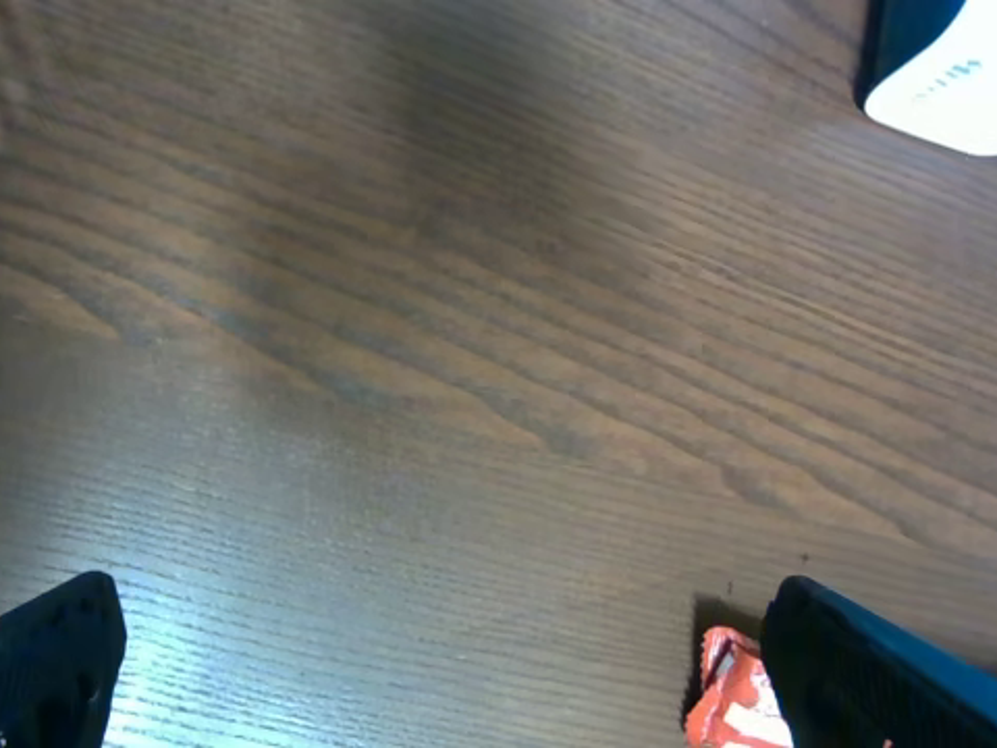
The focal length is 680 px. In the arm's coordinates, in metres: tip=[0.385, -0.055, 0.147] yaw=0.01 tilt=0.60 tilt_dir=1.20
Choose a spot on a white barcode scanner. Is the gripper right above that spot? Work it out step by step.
White barcode scanner: pixel (977, 82)
Going straight down, the gripper lands at: (331, 504)
Gap right in the picture ≈ 0.258 m
Gap up in the picture ≈ 0.174 m
Picture right, in the arm's axes = (cos(yaw), sin(yaw)) = (cos(0.01), sin(0.01)) = (1.000, 0.010)
Picture up, in the arm's axes = (-sin(yaw), cos(yaw)) = (-0.010, 1.000)
Move = gap right × picture right + gap up × picture up = 0.258 × (1.000, 0.010) + 0.174 × (-0.010, 1.000) = (0.256, 0.177) m
New position = tip + move = (0.385, -0.055) + (0.256, 0.177) = (0.641, 0.122) m
Length of the move = √(0.256² + 0.177²) = 0.311 m
Lined up (within 0.02 m)? 0.311 ≥ 0.02, so no
